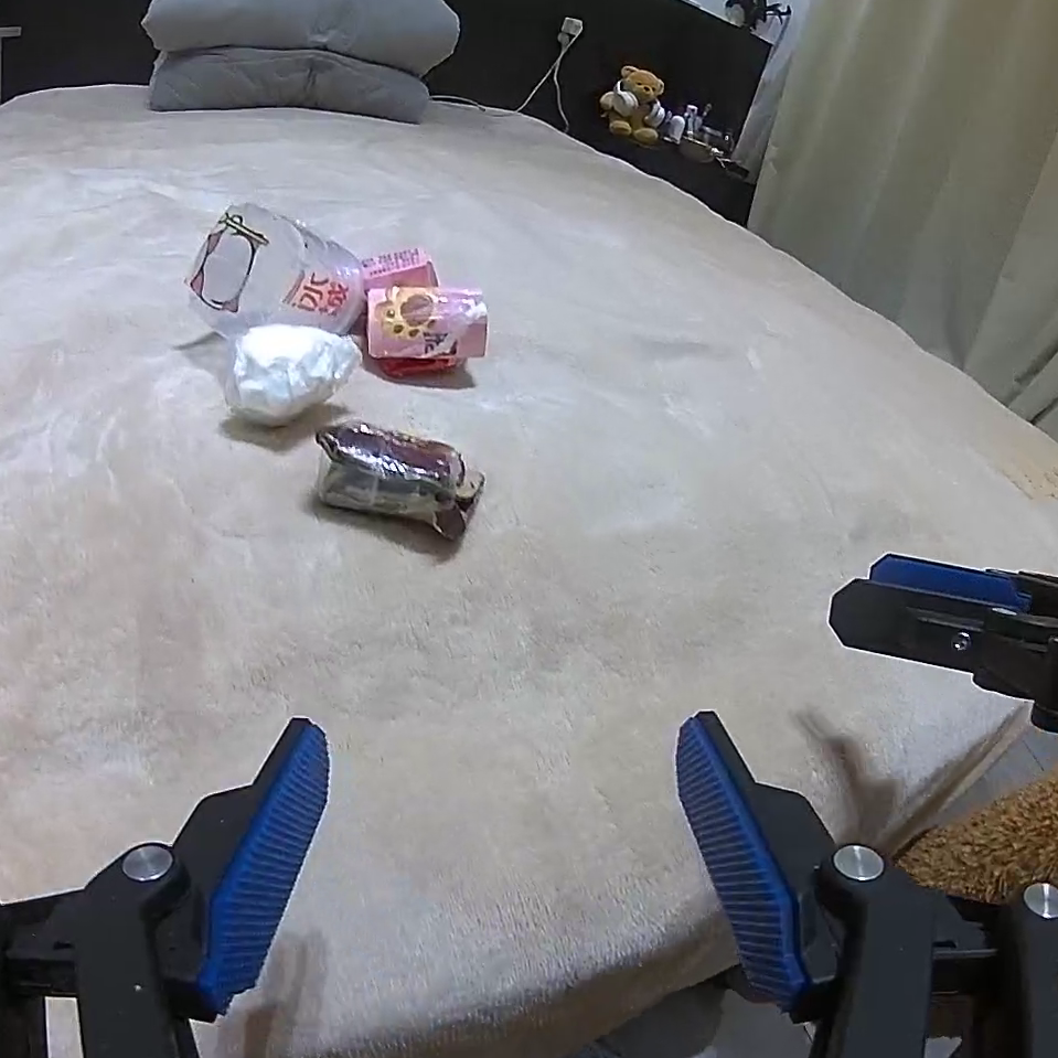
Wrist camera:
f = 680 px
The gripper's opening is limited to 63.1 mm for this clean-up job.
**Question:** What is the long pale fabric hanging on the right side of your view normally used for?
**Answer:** Covering a window

**Question:** Grasp planning: width of the dark brown wrapper located at (399, 478) (millimetres)?
**Answer:** 33

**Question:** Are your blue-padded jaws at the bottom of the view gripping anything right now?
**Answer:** No, the jaws are open and empty.

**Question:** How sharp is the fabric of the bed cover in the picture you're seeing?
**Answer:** Fairly soft, with little fine detail

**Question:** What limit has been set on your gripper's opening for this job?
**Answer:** The gripper's opening is limited to 63.1 mm.

